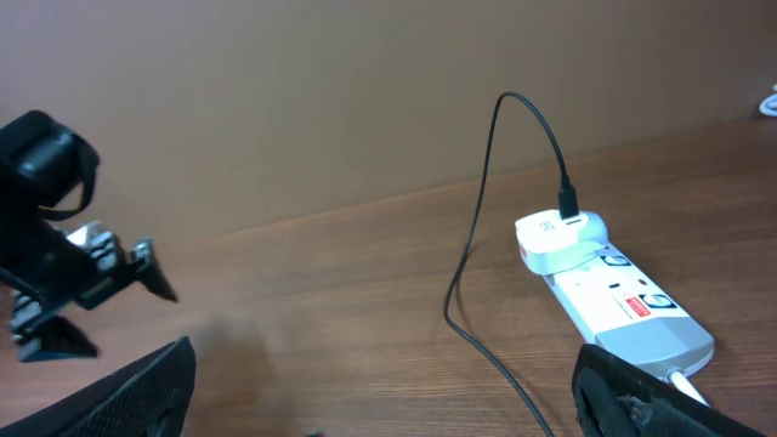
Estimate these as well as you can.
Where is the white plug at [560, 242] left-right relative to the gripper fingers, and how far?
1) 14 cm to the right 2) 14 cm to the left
1
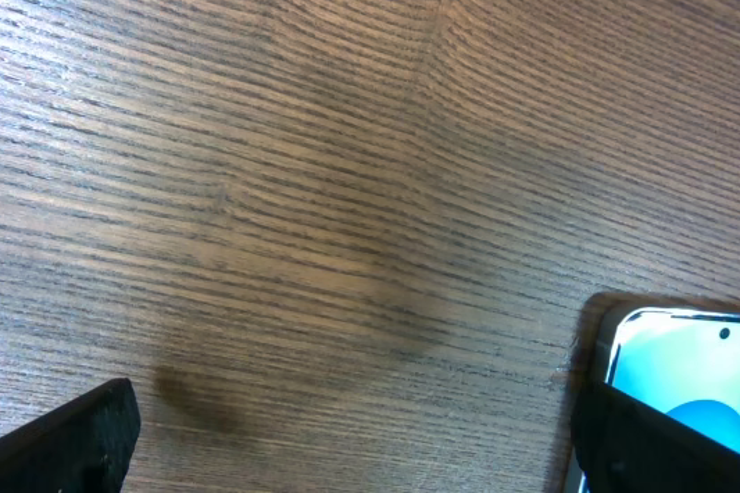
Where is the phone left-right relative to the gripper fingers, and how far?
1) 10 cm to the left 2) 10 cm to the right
2
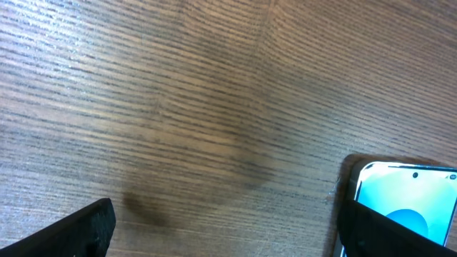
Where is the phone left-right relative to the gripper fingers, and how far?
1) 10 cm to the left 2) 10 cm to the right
2
